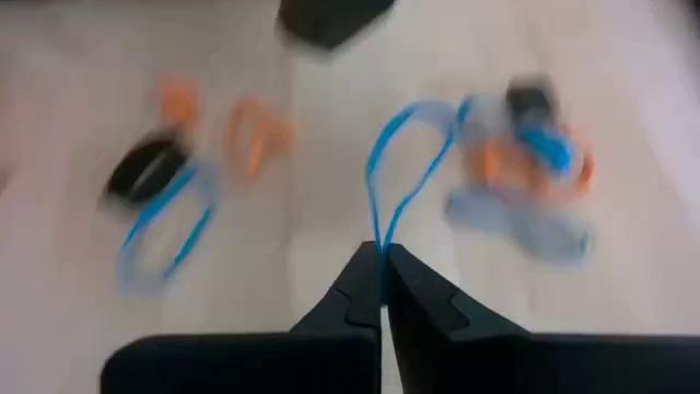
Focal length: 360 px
Is the distance from the camera to the surface at [447, 308] smaller than the distance from the camera to the surface at [630, 343]? Reply YES or NO. Answer: NO
How far into the scene is the surface at [665, 53], counting from the camera? Roughly is fine. Answer: 24 centimeters from the camera.
how far away is the surface at [25, 148] from the camera in this shot
Roughly is fine. Answer: Maybe 23 centimeters.
Which is farther out, the surface at [255, 162] or the surface at [114, 36]? Answer: That's the surface at [114, 36].
What's the depth of the surface at [47, 148] in this frame? Roughly is fine. Answer: Its depth is about 23 centimeters.
What's the 3D distance the surface at [47, 148] to the surface at [665, 53]? Roughly is fine. Answer: Straight line: 42 centimeters.
